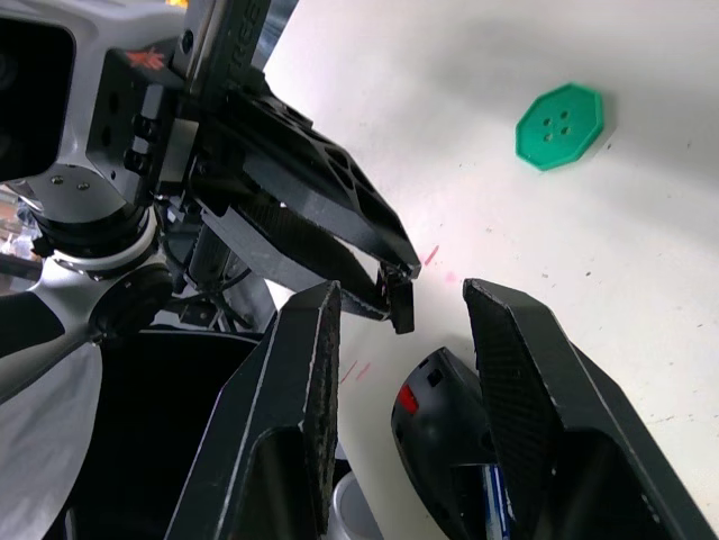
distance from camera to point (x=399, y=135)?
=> 32.6 centimeters
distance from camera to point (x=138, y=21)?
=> 12.4 centimeters
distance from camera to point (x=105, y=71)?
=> 12.0 centimeters
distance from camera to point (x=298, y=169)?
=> 10.8 centimeters
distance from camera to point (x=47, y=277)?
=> 28.7 centimeters
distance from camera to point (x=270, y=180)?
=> 11.3 centimeters
